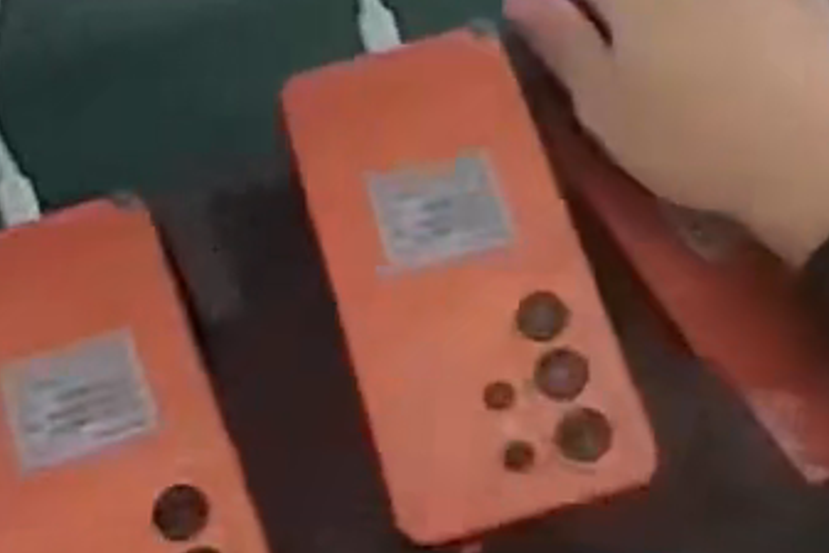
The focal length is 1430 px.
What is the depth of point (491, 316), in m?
0.440
